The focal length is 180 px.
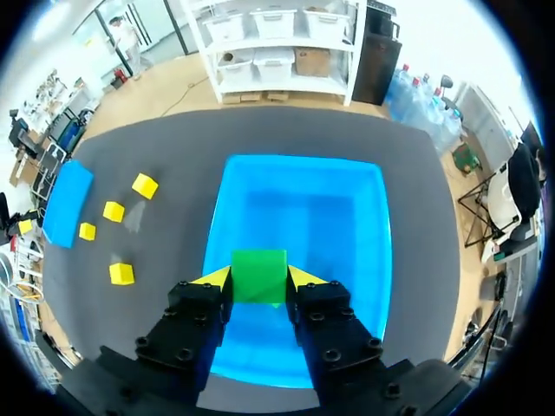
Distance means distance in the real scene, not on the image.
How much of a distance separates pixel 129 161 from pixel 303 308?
1.433 feet

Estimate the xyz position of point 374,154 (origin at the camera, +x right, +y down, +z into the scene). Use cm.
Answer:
(17.8, -7.8, 25.8)

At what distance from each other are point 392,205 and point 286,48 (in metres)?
1.486

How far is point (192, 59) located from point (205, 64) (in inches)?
69.33

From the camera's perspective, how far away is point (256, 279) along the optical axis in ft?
0.333

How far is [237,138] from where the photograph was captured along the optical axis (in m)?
0.299

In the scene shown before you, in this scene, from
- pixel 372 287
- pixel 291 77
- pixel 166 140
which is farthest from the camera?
pixel 291 77

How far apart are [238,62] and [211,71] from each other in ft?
0.782

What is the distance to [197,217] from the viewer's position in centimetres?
25.1

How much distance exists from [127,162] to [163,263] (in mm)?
263

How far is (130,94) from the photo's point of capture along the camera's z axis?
202.3cm

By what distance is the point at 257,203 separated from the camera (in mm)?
243

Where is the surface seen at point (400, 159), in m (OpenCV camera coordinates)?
(0.232, -0.075, 0.250)

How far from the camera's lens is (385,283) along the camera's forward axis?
0.422 feet

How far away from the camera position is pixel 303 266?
208 mm

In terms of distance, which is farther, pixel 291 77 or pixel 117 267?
pixel 291 77

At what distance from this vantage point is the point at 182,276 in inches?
8.61

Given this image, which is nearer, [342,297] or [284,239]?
[342,297]

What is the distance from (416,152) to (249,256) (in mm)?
354

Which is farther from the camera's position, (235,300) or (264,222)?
(264,222)

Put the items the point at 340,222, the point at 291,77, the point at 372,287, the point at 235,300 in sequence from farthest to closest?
the point at 291,77 > the point at 340,222 > the point at 372,287 > the point at 235,300

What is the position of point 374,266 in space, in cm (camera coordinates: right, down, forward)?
(10.9, 6.5, 15.4)

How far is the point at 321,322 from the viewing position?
62 millimetres
